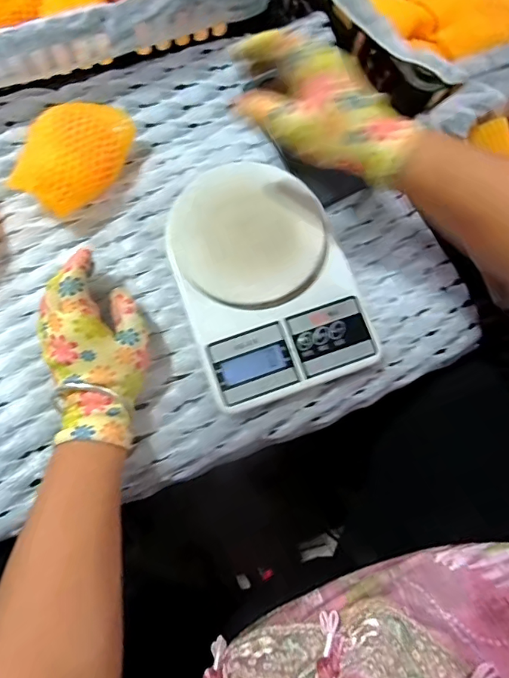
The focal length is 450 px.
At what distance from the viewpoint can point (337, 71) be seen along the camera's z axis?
0.993 feet

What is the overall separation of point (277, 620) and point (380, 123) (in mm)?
337

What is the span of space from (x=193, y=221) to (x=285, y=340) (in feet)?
0.43

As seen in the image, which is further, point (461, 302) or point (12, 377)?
point (461, 302)

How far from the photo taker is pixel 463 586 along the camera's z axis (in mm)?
306

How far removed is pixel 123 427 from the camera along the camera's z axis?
0.35 m

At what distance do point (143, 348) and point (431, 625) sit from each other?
249 mm

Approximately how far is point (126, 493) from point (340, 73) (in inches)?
14.70

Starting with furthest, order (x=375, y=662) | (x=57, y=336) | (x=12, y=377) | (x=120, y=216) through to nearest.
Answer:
(x=120, y=216) → (x=12, y=377) → (x=57, y=336) → (x=375, y=662)

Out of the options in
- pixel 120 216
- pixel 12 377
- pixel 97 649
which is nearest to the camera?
pixel 97 649

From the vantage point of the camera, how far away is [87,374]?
341mm

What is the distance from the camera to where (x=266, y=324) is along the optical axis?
393mm

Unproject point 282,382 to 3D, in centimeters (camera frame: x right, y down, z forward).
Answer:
(2.2, 3.5, 39.5)

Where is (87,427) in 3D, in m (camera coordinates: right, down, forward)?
(-0.125, 0.064, 0.336)

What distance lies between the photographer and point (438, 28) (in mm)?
497

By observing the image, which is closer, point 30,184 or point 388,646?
point 388,646

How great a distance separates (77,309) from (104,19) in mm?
287

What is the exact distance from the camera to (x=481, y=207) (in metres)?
0.30

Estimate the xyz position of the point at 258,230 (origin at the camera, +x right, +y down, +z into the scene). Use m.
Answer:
(0.003, -0.098, 0.392)

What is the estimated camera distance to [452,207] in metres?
0.32

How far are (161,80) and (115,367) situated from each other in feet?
1.04

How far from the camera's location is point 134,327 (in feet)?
1.18

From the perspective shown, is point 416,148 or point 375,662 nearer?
point 375,662
